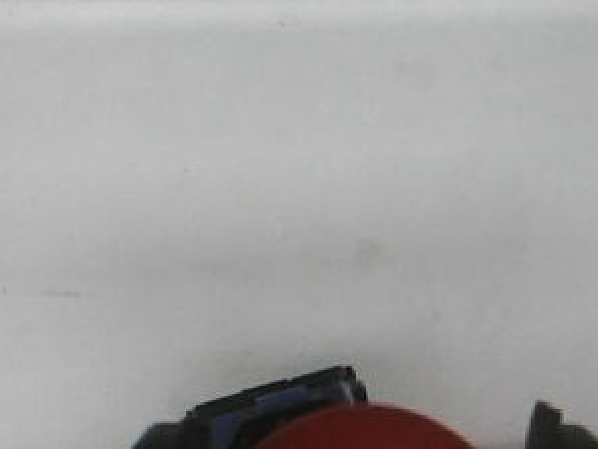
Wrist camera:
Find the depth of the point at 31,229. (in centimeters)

Maybe 26.7 cm.

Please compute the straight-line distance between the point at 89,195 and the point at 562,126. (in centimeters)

roughly 13.4 cm

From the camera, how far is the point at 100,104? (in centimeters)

Approximately 27.3 cm.

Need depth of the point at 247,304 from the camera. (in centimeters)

Looks like 26.9 cm.

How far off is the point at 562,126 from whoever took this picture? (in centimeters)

Looks like 28.3 cm.

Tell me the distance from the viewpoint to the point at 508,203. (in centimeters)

27.9 cm.

